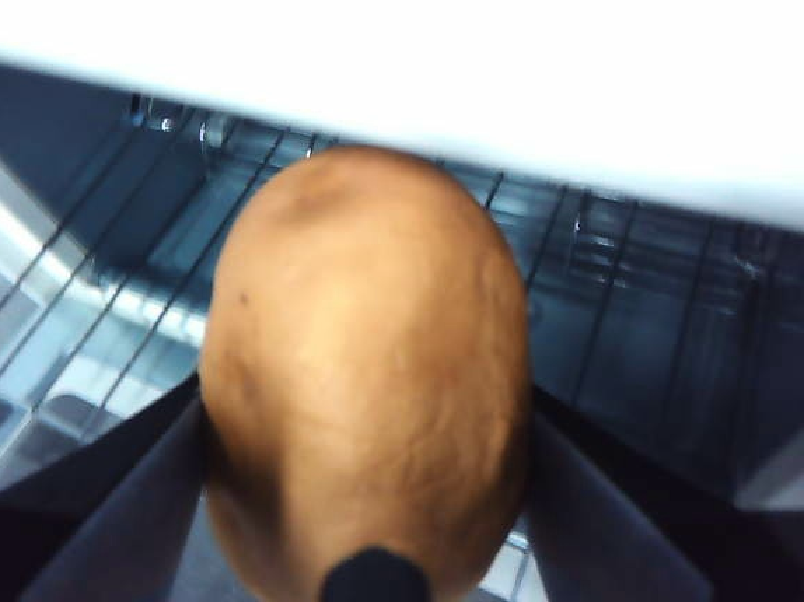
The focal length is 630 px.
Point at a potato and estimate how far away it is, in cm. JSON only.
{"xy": [363, 366], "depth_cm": 8.4}
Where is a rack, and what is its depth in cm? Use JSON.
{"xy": [86, 339], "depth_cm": 25.6}
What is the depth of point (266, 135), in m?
0.293
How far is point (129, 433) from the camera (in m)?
0.098
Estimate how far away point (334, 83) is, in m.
0.074
